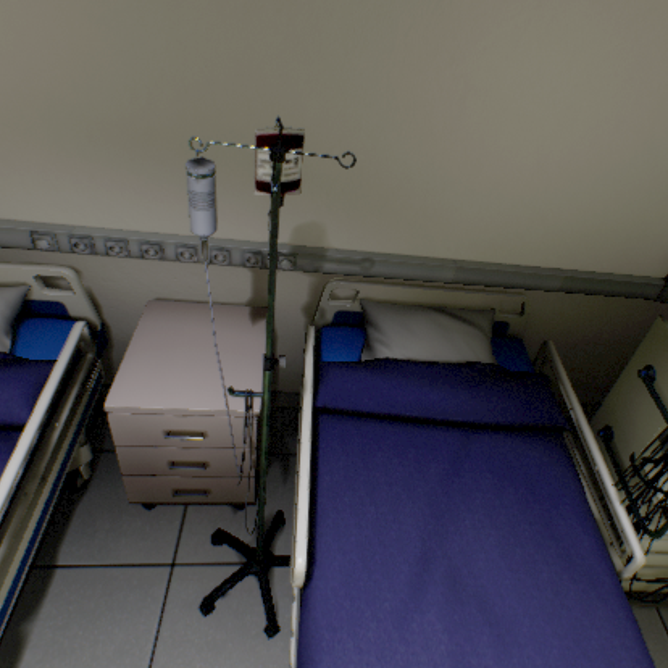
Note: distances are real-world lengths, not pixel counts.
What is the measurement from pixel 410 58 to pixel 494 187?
0.60 metres

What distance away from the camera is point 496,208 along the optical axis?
1.99m

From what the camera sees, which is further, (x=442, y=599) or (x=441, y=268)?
(x=441, y=268)

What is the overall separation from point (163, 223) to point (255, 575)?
138cm

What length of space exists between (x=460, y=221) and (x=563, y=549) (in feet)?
4.01

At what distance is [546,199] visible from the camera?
1956 mm

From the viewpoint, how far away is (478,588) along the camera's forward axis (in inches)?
62.1

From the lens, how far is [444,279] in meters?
2.18

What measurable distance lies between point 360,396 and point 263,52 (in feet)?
4.06

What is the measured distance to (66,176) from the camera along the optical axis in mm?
1907

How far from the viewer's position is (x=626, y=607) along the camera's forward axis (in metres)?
1.58

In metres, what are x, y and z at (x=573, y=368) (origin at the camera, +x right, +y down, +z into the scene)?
(1.28, 0.18, 2.66)

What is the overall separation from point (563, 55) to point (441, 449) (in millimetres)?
1431

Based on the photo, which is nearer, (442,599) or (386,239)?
(442,599)

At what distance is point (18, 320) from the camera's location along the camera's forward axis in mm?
2172

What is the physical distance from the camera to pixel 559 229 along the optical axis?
206cm

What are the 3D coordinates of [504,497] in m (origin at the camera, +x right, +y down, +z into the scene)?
(0.59, 0.55, 1.78)

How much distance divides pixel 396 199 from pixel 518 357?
36.8 inches

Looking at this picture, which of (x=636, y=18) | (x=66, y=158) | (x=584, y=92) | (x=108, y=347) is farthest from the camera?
(x=108, y=347)

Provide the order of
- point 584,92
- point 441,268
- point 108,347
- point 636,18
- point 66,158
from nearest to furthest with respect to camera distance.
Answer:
point 636,18 → point 584,92 → point 66,158 → point 441,268 → point 108,347

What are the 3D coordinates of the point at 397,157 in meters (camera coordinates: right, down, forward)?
(0.24, -0.66, 1.84)

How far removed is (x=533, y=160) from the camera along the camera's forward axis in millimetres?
1842
